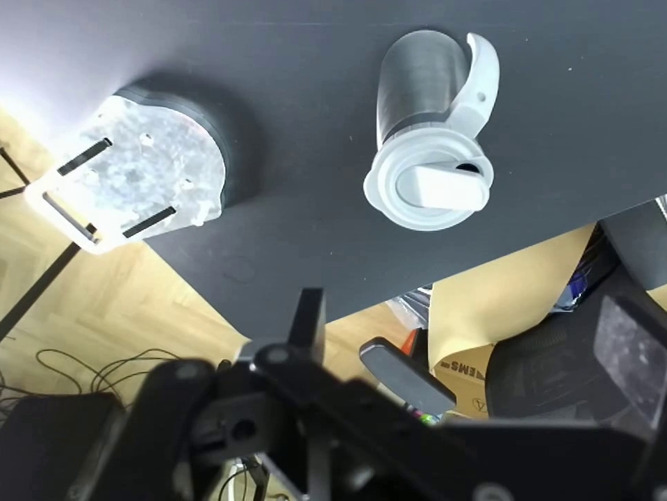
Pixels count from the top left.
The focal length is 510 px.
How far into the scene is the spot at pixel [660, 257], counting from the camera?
79.2 cm
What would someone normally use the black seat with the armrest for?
Sitting on
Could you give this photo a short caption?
A robot's wrist camera looks down at a dark tabletop with a lidded jug and a pale slotted plate on it.
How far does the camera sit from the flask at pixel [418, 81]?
43.5 cm
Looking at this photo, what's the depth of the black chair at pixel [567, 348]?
104.5 cm
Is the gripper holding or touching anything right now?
No, nothing
